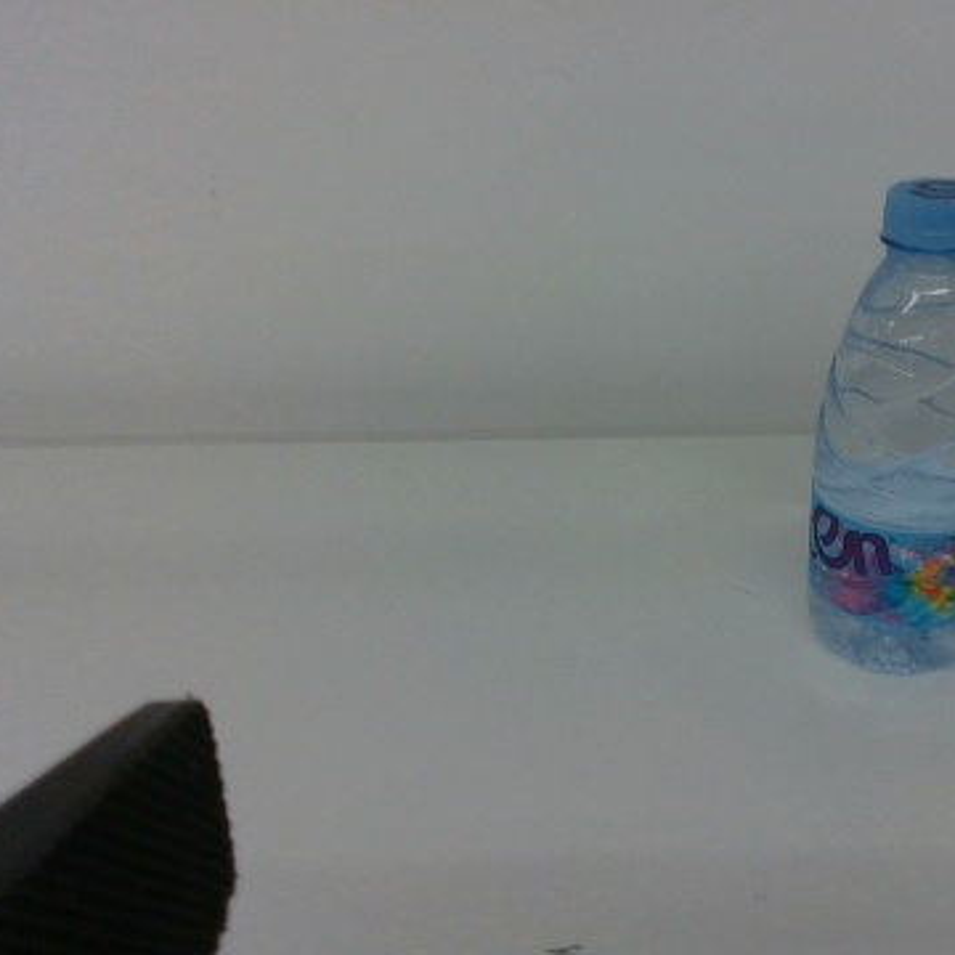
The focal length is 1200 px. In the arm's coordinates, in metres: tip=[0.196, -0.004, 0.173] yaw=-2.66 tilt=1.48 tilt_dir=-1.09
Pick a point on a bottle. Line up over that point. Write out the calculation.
Bottle: pixel (913, 436)
Spot straight below the gripper: below the image
Gap right in the image ≈ 0.086 m
Gap up in the image ≈ 0.252 m
Image right, in the arm's axes = (cos(yaw), sin(yaw)) = (cos(-2.66), sin(-2.66)) = (-0.886, -0.463)
Image up, in the arm's axes = (-sin(yaw), cos(yaw)) = (0.463, -0.886)
Move = gap right × image right + gap up × image up = 0.086 × (-0.886, -0.463) + 0.252 × (0.463, -0.886) = (0.040, -0.263) m
Target = tip + move = (0.196, -0.004) + (0.040, -0.263) = (0.236, -0.267) m
Distance to move = √(0.040² + (-0.263)²) = 0.266 m
Lined up before moving (within 0.02 m)? 0.266 ≥ 0.02, so no
